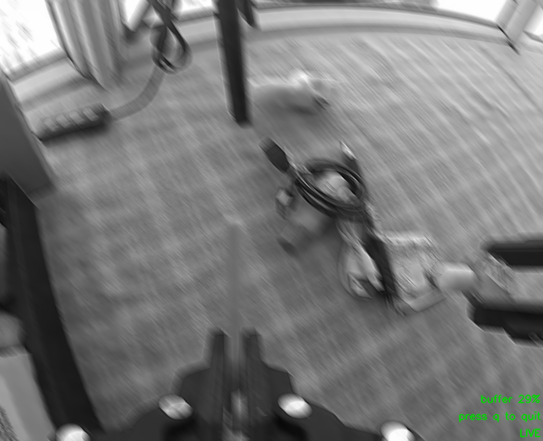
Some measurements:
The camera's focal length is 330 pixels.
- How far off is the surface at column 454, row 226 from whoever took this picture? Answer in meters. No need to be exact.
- 0.27 m
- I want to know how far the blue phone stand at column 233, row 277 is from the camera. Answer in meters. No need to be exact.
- 0.12 m
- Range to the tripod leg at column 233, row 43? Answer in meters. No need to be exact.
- 0.24 m
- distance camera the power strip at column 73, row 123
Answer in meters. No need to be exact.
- 0.25 m
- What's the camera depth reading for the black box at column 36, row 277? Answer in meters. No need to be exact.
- 0.17 m
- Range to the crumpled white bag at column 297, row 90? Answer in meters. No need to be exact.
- 0.29 m
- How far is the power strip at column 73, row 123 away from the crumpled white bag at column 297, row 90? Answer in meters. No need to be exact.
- 0.20 m
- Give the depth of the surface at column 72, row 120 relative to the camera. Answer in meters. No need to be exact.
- 0.25 m
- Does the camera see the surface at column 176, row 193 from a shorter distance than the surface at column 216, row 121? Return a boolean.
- true
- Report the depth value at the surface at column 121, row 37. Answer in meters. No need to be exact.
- 0.28 m
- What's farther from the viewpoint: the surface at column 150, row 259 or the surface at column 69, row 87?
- the surface at column 69, row 87
